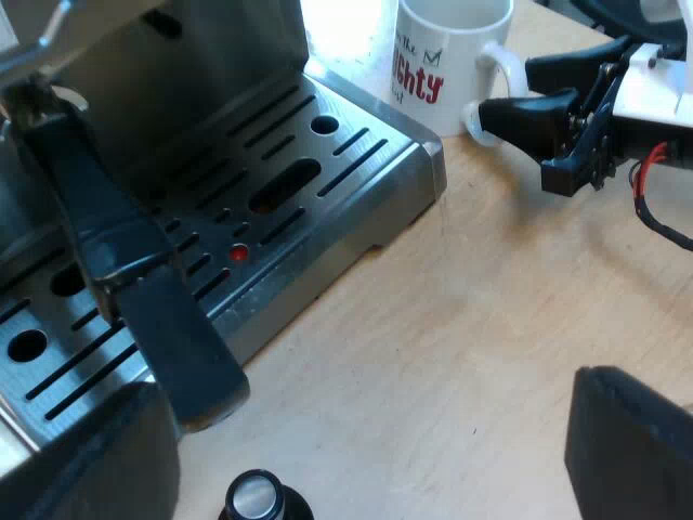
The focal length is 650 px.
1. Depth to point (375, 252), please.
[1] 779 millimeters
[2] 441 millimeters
[2] 441 millimeters
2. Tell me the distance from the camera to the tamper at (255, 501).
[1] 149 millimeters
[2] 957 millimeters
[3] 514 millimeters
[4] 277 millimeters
[4] 277 millimeters
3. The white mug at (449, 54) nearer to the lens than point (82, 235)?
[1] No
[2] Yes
[1] No
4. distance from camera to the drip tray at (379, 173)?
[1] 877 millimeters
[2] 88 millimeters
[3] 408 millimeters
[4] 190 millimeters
[3] 408 millimeters
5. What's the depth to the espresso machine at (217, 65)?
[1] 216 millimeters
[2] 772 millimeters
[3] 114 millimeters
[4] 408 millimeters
[4] 408 millimeters
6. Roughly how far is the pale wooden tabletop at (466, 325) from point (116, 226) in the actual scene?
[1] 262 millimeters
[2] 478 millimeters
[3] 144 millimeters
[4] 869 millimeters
[1] 262 millimeters
